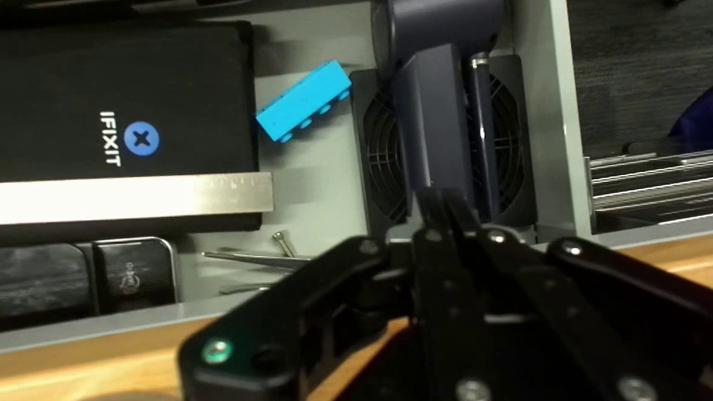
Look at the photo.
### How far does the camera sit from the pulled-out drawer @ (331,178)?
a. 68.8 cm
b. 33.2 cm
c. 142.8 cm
b

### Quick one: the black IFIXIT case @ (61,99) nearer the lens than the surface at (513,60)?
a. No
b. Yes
b

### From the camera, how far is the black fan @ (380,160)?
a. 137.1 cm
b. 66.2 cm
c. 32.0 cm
c

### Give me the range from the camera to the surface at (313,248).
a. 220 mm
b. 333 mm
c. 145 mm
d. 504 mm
b

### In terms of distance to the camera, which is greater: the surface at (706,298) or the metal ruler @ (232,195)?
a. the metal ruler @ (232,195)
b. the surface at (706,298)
a

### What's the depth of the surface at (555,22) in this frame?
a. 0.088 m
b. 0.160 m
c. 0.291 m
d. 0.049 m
c

